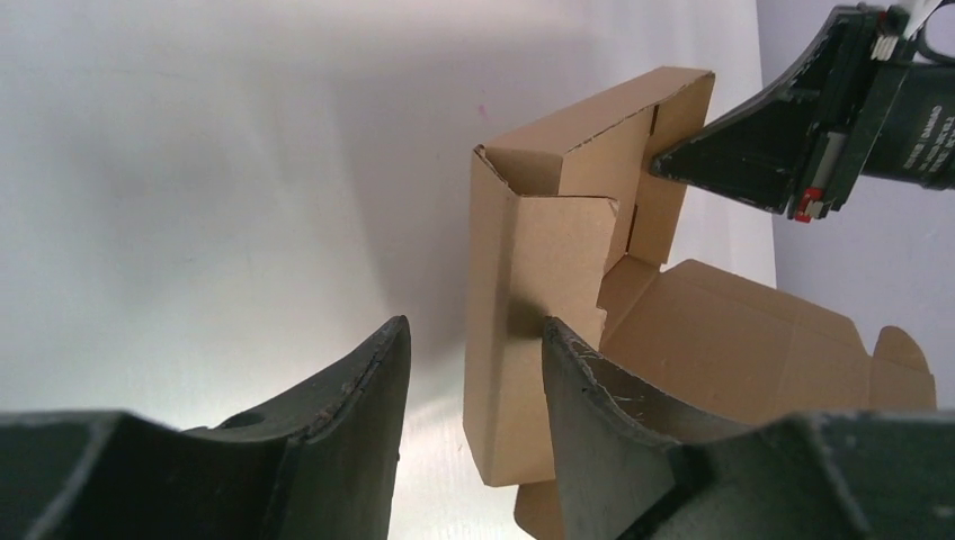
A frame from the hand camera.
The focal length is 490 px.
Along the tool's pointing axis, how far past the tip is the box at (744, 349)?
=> 2.4in or so.
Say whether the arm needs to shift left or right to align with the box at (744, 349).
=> I'd say right.
